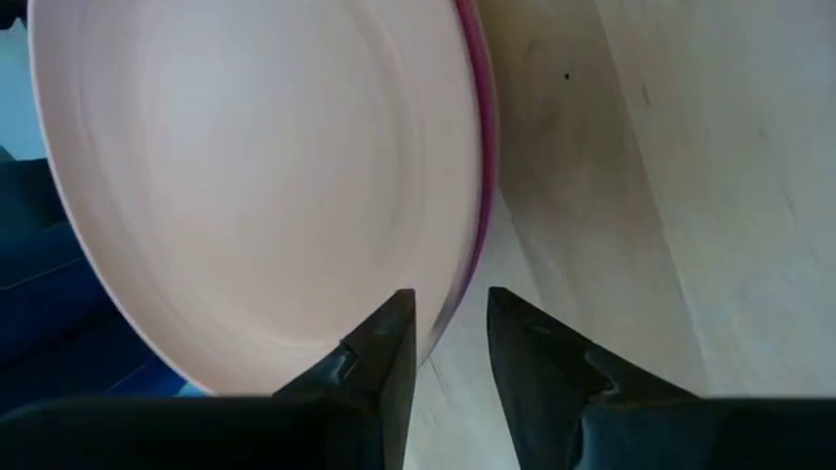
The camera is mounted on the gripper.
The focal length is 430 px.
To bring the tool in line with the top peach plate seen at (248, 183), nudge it left.
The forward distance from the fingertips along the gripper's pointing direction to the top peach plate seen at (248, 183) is 68 mm.
